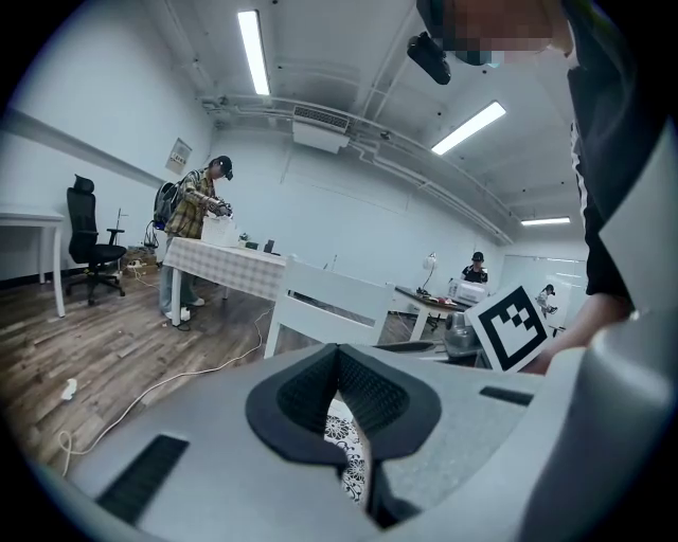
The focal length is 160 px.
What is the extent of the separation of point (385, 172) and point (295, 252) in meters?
2.539

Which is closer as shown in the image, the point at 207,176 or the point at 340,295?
the point at 340,295

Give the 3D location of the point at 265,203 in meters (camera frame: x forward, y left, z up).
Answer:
(2.745, 1.363, 1.209)

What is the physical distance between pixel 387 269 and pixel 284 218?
2.285 metres

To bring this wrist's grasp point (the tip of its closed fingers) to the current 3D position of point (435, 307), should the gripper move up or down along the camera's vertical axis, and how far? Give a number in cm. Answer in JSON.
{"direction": "down", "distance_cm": 25.5}

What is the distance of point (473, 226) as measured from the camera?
11.692 ft

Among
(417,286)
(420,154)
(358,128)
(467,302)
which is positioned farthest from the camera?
(417,286)

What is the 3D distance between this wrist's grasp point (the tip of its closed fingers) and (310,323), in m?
0.424

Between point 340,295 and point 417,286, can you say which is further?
point 417,286

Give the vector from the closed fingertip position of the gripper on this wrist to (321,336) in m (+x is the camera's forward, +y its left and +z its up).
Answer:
(0.381, 0.060, -0.170)

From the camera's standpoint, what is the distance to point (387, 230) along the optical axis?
3162mm

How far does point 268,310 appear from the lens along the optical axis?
201.0 cm

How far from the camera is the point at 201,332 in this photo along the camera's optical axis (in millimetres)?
1078

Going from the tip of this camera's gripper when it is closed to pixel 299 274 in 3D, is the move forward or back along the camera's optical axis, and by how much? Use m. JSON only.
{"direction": "forward", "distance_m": 0.412}

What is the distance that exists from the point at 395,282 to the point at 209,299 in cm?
331.1

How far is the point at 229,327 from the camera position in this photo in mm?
1330

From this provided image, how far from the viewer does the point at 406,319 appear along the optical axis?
3166mm

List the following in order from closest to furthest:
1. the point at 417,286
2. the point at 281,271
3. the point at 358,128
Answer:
the point at 281,271
the point at 358,128
the point at 417,286

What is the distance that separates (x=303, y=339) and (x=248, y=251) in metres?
1.044

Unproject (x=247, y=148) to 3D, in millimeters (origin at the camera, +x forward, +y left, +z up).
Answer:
(2507, 1813, 2399)

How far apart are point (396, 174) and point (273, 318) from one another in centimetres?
321.9

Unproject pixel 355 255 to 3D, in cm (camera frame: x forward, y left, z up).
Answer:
(311.0, -35.3, 23.5)

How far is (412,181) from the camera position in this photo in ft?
9.041

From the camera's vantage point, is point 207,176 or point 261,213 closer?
point 207,176

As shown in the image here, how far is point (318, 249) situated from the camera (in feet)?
9.827

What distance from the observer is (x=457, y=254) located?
11.548 feet

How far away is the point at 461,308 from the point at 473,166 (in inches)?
148.14
